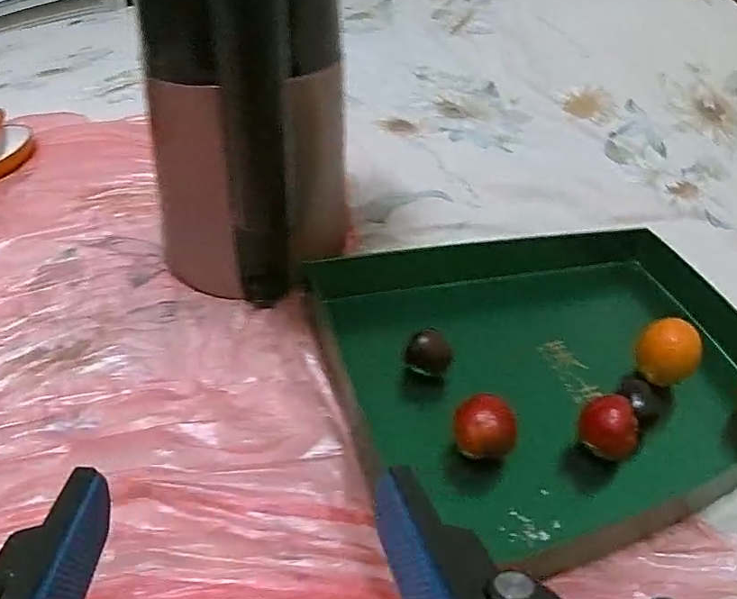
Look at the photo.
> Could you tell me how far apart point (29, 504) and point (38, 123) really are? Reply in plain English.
It's about 58.7 cm.
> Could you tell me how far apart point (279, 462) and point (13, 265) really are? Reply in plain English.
It's about 29.2 cm.
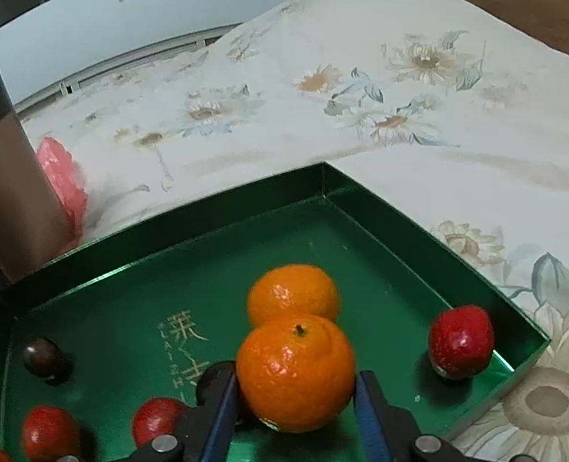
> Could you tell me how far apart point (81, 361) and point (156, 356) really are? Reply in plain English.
It's about 5.6 cm.
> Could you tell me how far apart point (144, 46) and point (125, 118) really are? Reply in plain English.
It's about 139.5 cm.
